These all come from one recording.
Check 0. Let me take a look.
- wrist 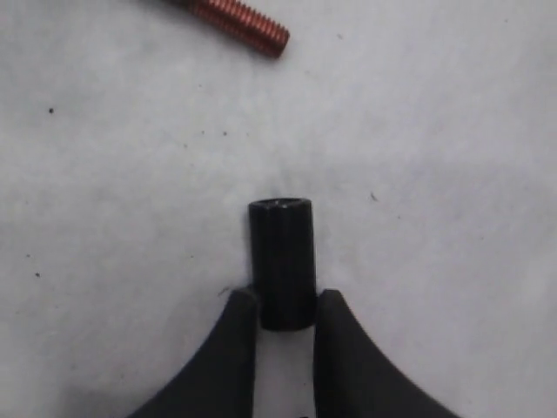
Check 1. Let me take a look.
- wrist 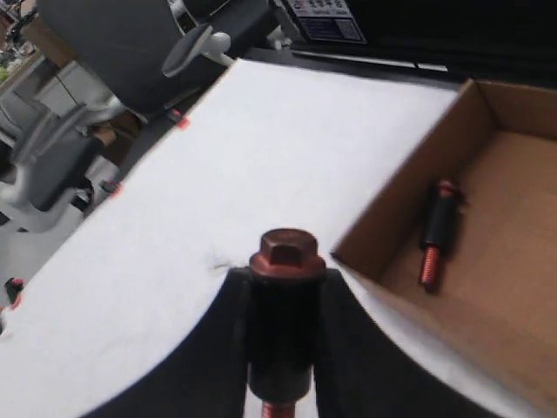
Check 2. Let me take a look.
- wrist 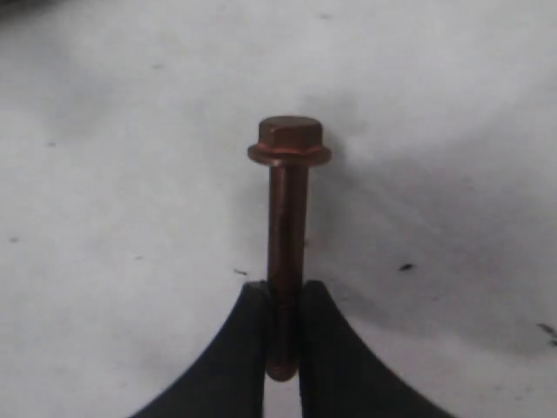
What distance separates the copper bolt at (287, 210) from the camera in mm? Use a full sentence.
In camera coordinates, the copper bolt at (287, 210) has a depth of 107 millimeters.
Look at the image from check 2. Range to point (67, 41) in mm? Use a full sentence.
The estimated depth of point (67, 41) from the camera is 120 millimeters.
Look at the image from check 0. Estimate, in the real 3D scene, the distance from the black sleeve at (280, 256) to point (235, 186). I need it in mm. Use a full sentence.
The black sleeve at (280, 256) and point (235, 186) sit about 24 millimeters from each other.
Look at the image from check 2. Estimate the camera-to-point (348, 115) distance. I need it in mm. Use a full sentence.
Point (348, 115) lies at roughly 113 millimeters from the camera.
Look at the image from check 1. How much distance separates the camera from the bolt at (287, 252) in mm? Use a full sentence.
From the lens, the bolt at (287, 252) is about 102 millimeters away.
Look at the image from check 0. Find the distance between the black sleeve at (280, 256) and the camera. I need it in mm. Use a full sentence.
Relative to the camera, the black sleeve at (280, 256) sits at a depth of 112 millimeters.
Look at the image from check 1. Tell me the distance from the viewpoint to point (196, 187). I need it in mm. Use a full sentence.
Relative to the camera, point (196, 187) sits at a depth of 498 millimeters.
